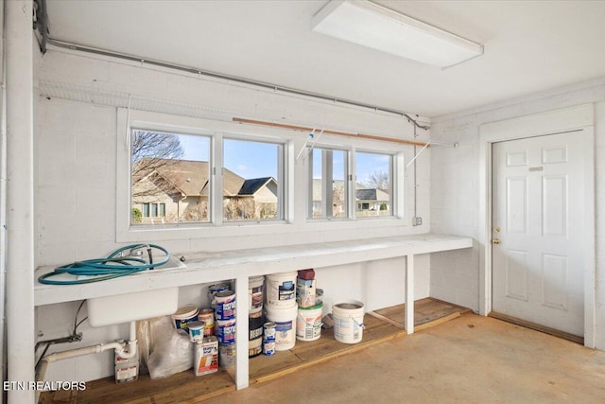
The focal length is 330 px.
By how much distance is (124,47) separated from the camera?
240cm

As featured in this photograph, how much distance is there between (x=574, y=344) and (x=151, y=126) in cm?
434

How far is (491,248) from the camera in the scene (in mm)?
3914

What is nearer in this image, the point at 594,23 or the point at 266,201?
the point at 594,23

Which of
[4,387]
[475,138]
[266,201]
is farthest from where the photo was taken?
[475,138]

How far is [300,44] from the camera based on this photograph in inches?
92.3

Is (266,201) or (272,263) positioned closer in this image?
(272,263)

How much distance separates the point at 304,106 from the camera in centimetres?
342

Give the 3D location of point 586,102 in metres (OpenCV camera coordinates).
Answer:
(2.68, -0.94, 3.07)

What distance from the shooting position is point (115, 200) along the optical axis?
2.50 metres

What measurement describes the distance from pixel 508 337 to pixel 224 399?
280 centimetres

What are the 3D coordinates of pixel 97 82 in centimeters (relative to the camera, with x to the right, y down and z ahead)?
(-153, -89, 244)

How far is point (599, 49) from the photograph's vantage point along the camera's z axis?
2.41 meters

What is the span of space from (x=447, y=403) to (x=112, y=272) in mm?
2386

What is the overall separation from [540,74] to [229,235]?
10.3 feet

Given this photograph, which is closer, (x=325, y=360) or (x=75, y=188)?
(x=75, y=188)

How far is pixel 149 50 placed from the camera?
2441 millimetres

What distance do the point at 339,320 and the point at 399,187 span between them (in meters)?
1.98

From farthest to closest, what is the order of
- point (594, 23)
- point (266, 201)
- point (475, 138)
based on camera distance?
point (475, 138), point (266, 201), point (594, 23)

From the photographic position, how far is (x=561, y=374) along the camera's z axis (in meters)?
2.60

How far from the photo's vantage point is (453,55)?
93.7 inches

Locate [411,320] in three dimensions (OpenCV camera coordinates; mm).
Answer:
(1135, 1229, 3387)

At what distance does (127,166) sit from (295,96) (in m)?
1.72
